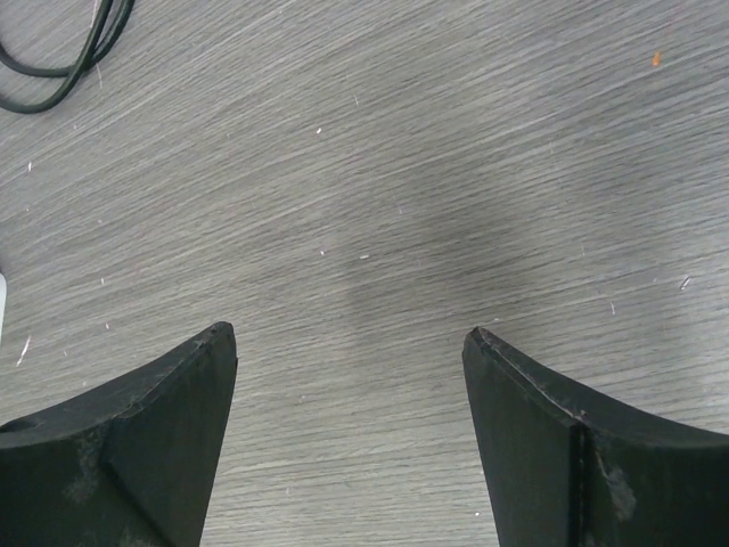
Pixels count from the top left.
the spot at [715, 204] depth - 6.8 in
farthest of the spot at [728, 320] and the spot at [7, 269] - the spot at [7, 269]
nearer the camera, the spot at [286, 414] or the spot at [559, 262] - the spot at [559, 262]
